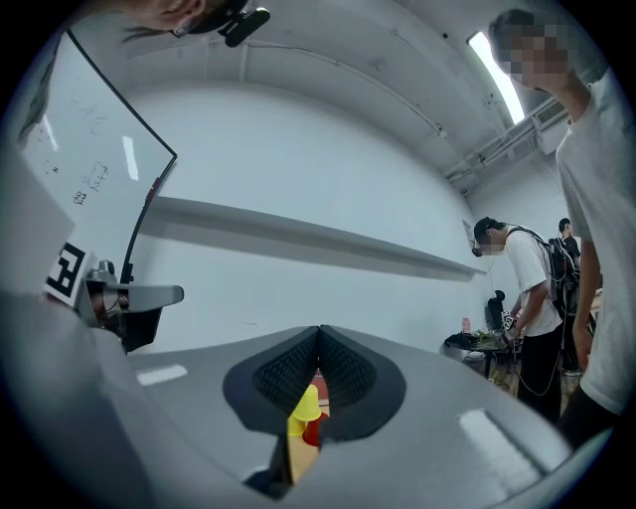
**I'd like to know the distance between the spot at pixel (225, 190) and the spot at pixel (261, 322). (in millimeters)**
654 mm

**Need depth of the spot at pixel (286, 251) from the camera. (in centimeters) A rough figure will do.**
81 cm

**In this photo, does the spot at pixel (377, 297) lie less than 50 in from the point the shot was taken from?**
yes

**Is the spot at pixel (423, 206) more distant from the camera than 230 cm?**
no

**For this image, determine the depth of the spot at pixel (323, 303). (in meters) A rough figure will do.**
0.79 m

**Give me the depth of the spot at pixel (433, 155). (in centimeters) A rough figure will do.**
170 cm

